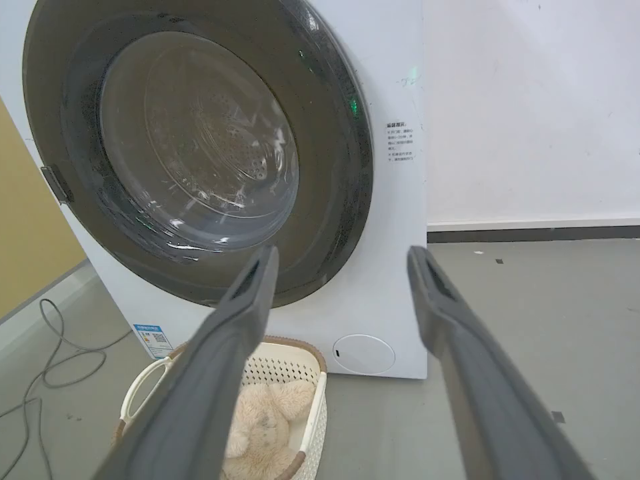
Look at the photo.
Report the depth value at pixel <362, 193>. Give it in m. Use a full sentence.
The distance from the camera to pixel <362, 193> is 0.381 meters.
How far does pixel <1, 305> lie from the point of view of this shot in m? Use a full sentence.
Pixel <1, 305> lies at roughly 0.927 meters from the camera.
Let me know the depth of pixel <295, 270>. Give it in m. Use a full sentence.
The camera is separated from pixel <295, 270> by 0.481 meters.
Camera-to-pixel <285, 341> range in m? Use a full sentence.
Relative to the camera, pixel <285, 341> sits at a depth of 0.570 meters.
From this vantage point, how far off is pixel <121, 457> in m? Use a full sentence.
Looking through the camera, pixel <121, 457> is about 0.053 meters away.
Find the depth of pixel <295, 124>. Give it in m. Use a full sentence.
The photo places pixel <295, 124> at a depth of 0.377 meters.
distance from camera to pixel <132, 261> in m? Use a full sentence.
The camera is separated from pixel <132, 261> by 0.541 meters.
